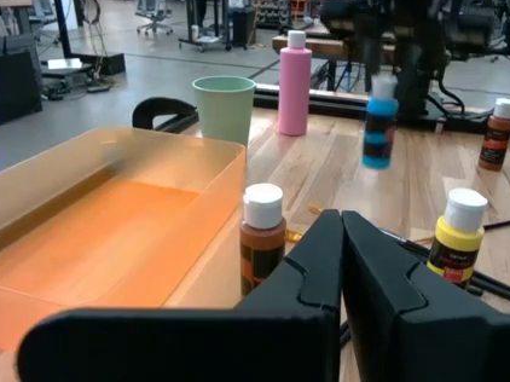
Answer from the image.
What is the fingertip distance to the brown bottle at (262, 233) in mm? -> 163
